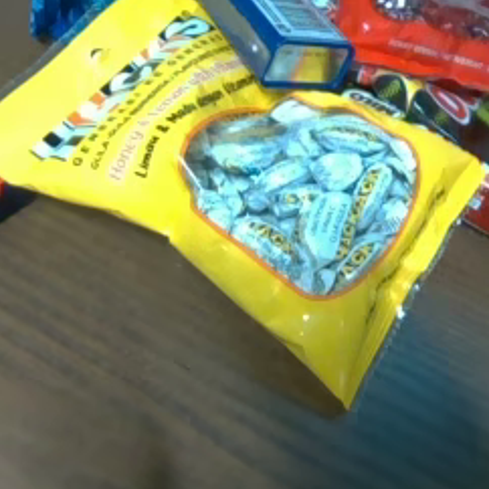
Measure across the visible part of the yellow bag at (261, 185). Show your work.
Real span ≈ 15.4 cm
Opposite edges: (58, 55), (415, 284)
Apparent span = √((415 − 58)² + (284 − 55)²) = 424 px
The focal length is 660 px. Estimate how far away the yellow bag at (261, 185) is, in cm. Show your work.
Depth = focal length × real span ÷ apparent span = 660 × 15.4 ÷ 424 = 24.0 cm
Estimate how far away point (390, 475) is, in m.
0.21
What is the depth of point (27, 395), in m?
0.20
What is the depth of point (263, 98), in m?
0.25
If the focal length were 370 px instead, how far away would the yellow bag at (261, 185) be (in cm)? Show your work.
Depth = focal length × real span ÷ apparent span = 370 × 15.4 ÷ 424 = 13.4 cm
